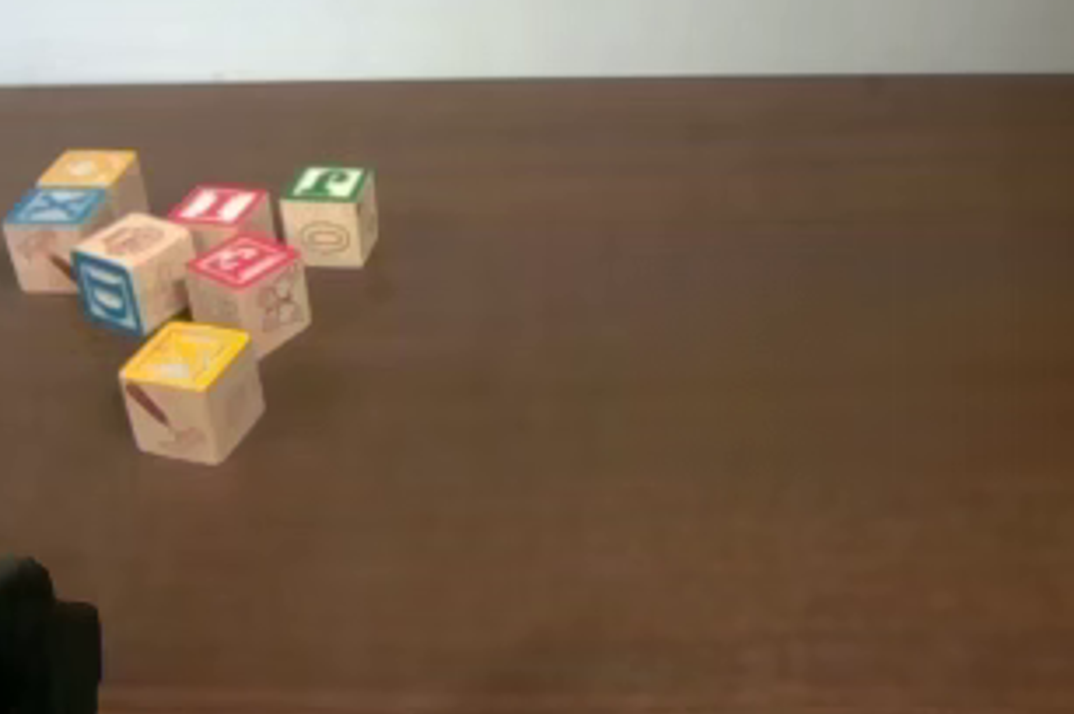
Question: Before I do anything, I need to know how wide the yellow-faced cube located at <190, 376> is. [inches]
Answer: 1.6

